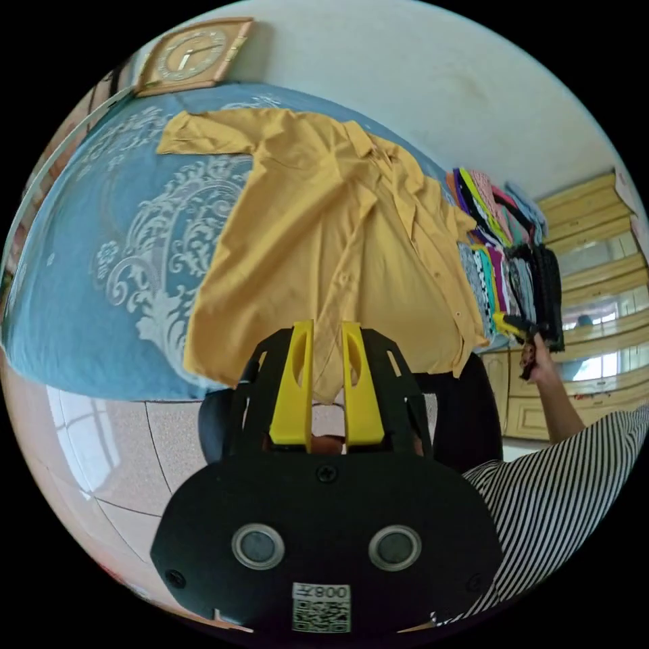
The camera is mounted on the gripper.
| point (x=302, y=467) depth (from camera) (m) | 0.049 |
| farthest of point (x=337, y=366) and point (x=268, y=480) | point (x=337, y=366) |
| farther target (point (x=224, y=391), point (x=376, y=489)) | point (x=224, y=391) |
| point (x=400, y=488) depth estimate (m) | 0.042 |
